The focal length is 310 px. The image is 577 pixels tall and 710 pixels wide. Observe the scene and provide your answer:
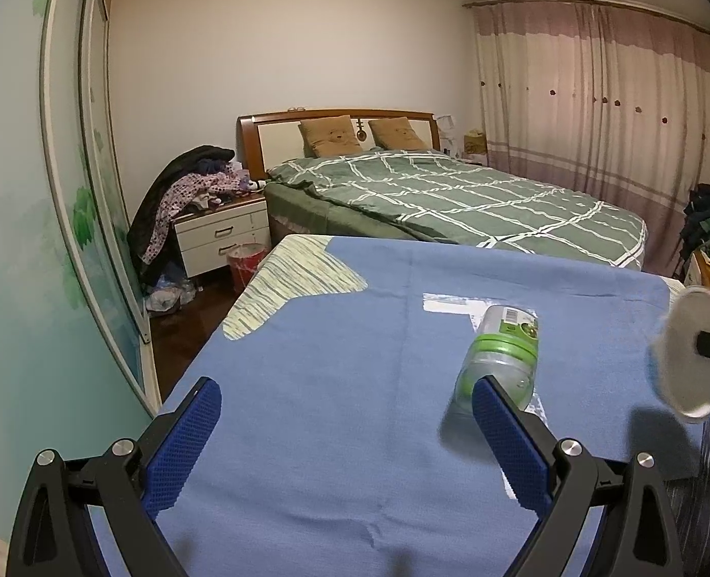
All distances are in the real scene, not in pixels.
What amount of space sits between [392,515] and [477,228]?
104.0 centimetres

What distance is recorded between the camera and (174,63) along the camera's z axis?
4.680 feet

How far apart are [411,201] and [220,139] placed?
4.716 ft

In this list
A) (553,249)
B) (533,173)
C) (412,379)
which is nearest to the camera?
(412,379)

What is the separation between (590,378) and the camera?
0.649 ft

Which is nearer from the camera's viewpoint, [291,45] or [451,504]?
[451,504]

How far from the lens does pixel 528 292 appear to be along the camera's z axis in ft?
1.007

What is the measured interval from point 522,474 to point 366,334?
0.199m

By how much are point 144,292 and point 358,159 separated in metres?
1.650

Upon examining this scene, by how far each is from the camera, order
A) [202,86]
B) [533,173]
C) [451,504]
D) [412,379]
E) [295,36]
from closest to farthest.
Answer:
[451,504], [412,379], [202,86], [295,36], [533,173]

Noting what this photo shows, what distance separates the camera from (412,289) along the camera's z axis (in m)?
0.318

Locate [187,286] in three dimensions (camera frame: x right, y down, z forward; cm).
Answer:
(-101.1, -1.4, 171.4)

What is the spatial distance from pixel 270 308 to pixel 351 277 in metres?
0.092

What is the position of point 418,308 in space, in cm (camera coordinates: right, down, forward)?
(6.0, 1.9, 29.3)

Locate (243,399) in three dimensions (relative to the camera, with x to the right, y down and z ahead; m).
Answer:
(-0.078, 0.078, 0.201)

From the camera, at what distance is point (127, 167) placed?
5.082 feet

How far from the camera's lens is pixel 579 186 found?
90.68 inches

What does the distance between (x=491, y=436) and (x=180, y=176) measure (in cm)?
194.8

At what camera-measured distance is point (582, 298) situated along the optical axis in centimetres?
29.0

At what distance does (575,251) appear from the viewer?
863mm

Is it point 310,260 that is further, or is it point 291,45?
point 291,45

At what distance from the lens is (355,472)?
0.155 metres

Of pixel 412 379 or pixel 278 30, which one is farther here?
pixel 278 30
